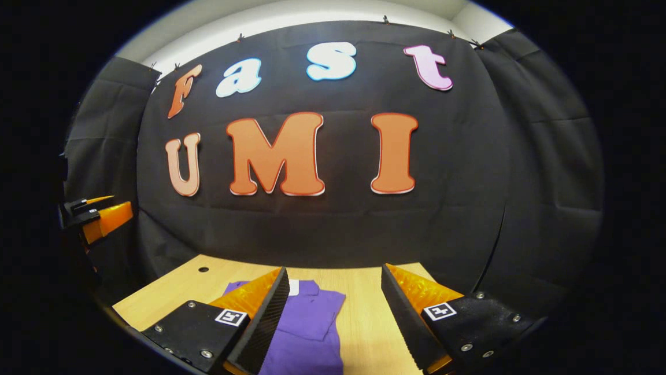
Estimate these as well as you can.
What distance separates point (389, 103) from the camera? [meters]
0.565 meters
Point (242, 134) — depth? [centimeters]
59.6 centimeters
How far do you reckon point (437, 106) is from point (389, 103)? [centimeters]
19.9 centimeters
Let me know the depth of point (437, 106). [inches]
21.9 inches
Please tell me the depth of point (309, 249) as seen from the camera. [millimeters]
705 millimeters
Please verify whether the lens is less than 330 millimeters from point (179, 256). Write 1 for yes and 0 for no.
0
